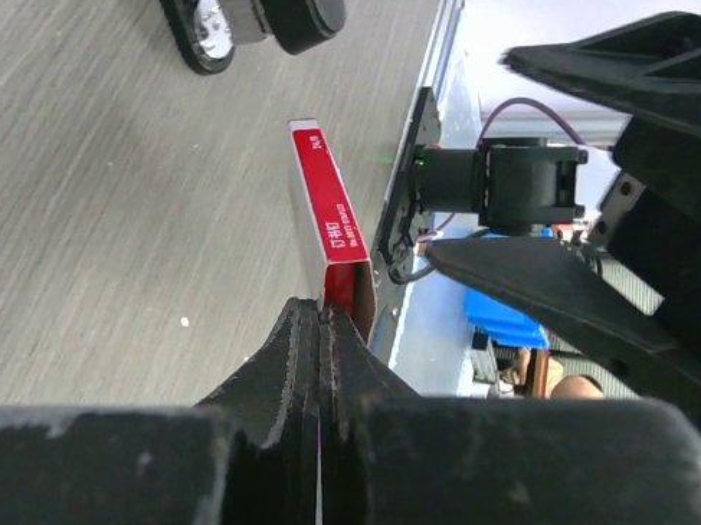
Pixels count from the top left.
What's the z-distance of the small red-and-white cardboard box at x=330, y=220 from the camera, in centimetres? about 14.1 cm
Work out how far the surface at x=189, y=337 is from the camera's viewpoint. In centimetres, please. about 26.6 cm
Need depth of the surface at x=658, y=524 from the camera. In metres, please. about 0.031 m
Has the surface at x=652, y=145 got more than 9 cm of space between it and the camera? yes
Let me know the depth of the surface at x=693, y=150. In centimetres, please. about 20.2 cm
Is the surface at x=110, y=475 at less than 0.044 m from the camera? yes
